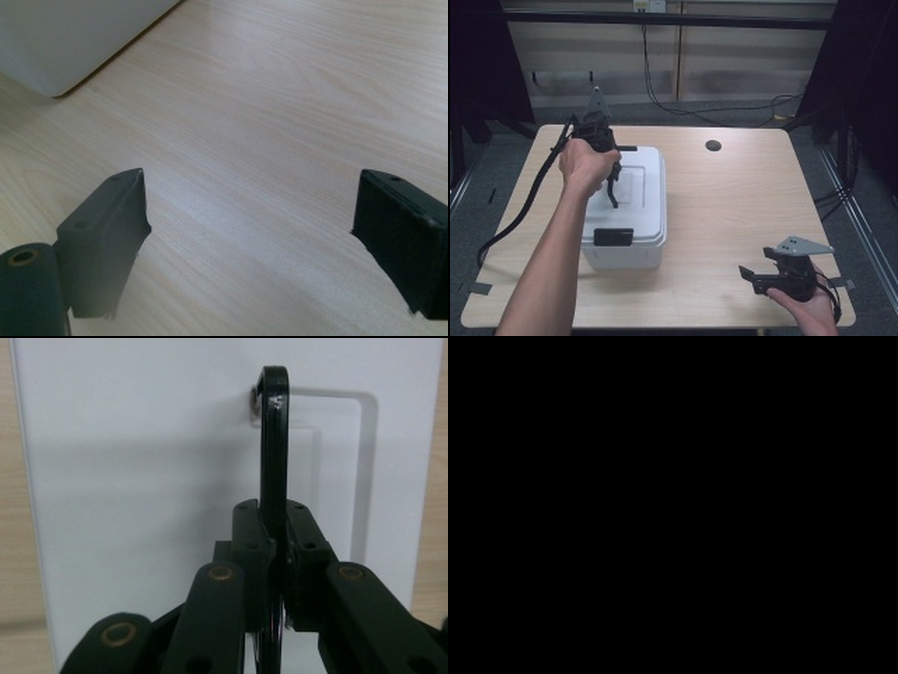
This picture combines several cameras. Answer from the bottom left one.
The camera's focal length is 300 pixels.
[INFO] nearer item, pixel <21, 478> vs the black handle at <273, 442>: The black handle at <273, 442>.
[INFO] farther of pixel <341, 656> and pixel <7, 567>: Pixel <7, 567>.
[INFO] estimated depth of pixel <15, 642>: 29cm.
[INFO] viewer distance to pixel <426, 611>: 37cm.
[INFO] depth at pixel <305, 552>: 8cm.
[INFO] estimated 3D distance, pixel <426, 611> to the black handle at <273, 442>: 40cm.
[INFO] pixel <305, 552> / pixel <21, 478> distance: 27cm.
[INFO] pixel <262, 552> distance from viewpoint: 8cm.
